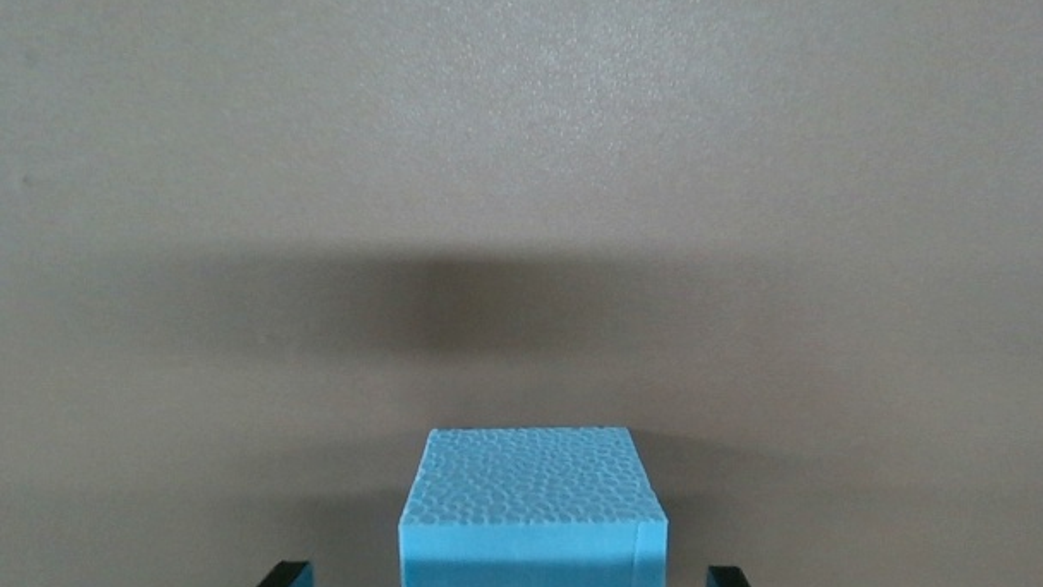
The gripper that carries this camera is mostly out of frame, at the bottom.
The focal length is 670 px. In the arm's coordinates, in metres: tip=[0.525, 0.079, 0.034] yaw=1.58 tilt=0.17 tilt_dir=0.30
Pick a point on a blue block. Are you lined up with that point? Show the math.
Blue block: at (532, 526)
Going straight down, the gripper lands at: (512, 578)
Error right in the image ≈ 0.005 m
Error up in the image ≈ 0.025 m
Image right, in the arm's axes = (cos(yaw), sin(yaw)) = (cos(1.58), sin(1.58)) = (-0.009, 1.000)
Image up, in the arm's axes = (-sin(yaw), cos(yaw)) = (-1.000, -0.009)
Move = error right × image right + error up × image up = 0.005 × (-0.009, 1.000) + 0.025 × (-1.000, -0.009) = (-0.025, 0.005) m
New position = tip + move = (0.525, 0.079) + (-0.025, 0.005) = (0.500, 0.084) m
Length of the move = √((-0.025)² + 0.005²) = 0.025 m
Lined up (within 0.02 m)? 0.025 ≥ 0.02, so no
